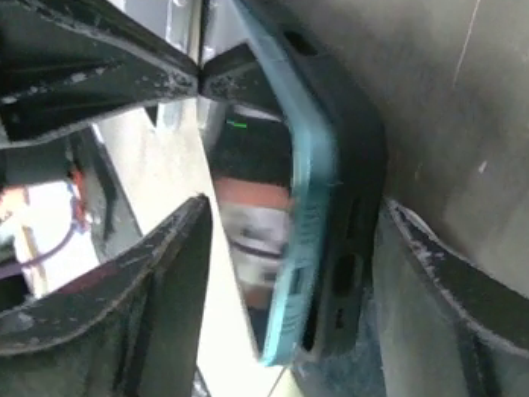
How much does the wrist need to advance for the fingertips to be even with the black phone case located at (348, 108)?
11 mm.
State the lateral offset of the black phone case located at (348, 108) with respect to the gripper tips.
13 mm to the right.
